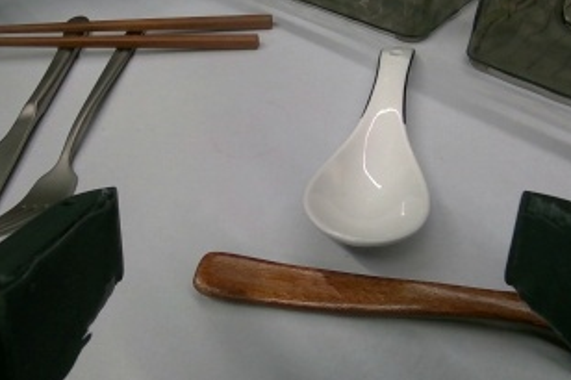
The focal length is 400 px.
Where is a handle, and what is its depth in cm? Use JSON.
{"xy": [236, 277], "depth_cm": 13.8}
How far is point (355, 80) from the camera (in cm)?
20.5
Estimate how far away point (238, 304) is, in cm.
13.7
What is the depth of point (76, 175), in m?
0.193
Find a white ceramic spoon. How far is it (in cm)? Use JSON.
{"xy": [366, 202], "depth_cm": 14.2}
